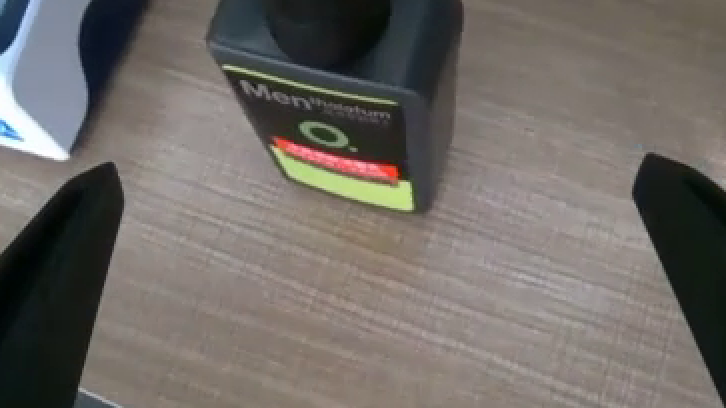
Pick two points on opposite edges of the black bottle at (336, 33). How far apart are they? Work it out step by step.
True size ~ 6.7 cm
Opposite edges: (211, 28), (458, 39)
Size in pixels = sqrt((458 - 211)**2 + (39 - 28)**2) = 247 px
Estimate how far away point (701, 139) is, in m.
0.259
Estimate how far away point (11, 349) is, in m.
0.082
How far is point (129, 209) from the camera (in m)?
0.283
